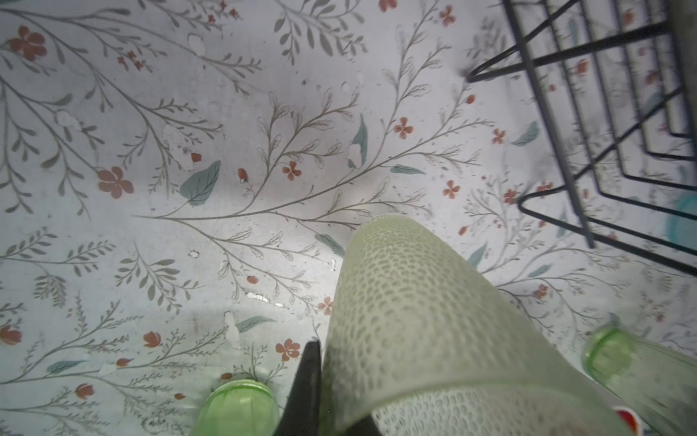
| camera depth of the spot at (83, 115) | 14 cm |
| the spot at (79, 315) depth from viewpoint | 16 cm |
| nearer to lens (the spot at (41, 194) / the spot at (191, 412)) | the spot at (41, 194) |
